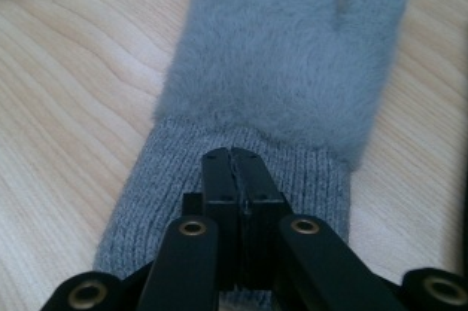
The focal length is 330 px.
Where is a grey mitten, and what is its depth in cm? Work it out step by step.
Position in the image: (279, 73)
Endpoints: (160, 102), (361, 153)
Apparent size = sqrt((361 - 160)^2 + (153 - 102)^2) = 207 px
Real size: about 9.1 cm
Distance = focal length * real size / apparent size = 330 * 9.1 / 207 = 14.5 cm
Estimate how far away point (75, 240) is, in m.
0.13
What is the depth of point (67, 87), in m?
0.16
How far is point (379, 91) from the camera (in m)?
0.15
